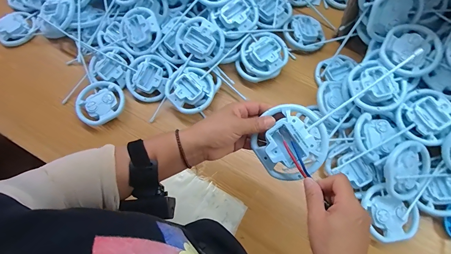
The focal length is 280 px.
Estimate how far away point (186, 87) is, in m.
0.588
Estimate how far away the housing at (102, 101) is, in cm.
63.1
